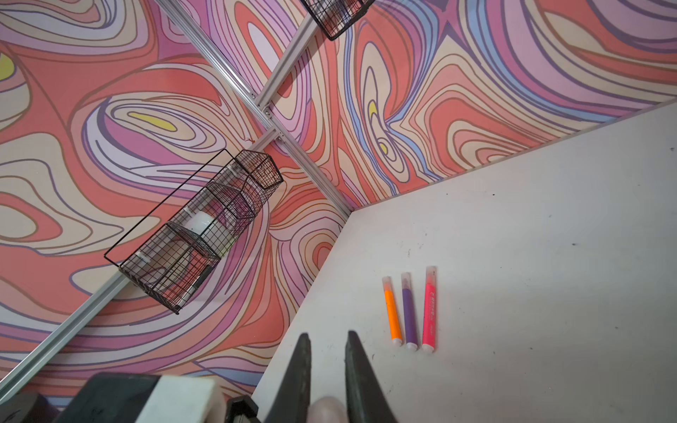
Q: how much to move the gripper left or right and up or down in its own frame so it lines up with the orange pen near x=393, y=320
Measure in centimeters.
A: 11.6 cm to the right and 23.8 cm down.
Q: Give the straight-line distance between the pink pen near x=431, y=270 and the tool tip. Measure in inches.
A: 14.4 in.
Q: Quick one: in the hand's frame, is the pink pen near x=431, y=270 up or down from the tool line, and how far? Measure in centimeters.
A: 18.2 cm down.
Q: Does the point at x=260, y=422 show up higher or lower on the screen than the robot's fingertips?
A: Lower.
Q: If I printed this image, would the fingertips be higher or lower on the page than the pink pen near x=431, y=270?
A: Lower.
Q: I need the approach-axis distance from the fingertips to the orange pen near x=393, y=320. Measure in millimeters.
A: 208 mm.
